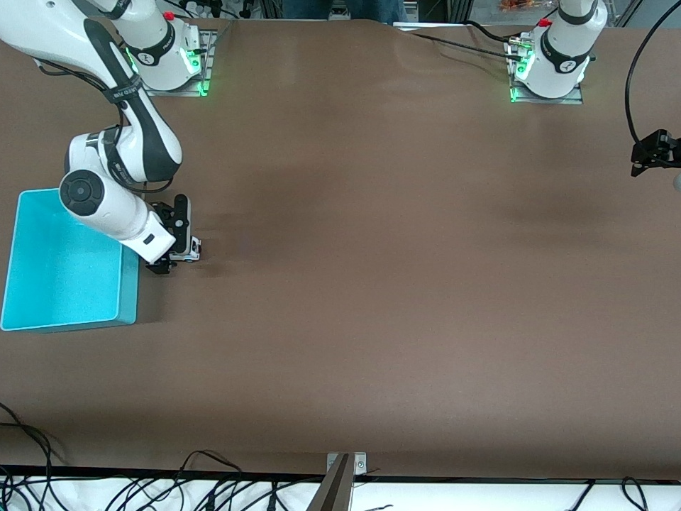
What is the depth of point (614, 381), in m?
1.013
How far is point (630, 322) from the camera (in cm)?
105.4
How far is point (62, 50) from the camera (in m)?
0.658
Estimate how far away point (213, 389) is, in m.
1.005
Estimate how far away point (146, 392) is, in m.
1.002
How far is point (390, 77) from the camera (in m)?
1.242
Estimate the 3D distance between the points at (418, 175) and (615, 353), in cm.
60.9
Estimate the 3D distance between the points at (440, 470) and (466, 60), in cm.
104.2
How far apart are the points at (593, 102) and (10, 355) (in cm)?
155.7
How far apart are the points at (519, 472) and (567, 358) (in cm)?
26.6
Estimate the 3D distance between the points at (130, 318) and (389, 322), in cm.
58.3
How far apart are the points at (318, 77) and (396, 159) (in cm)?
32.0
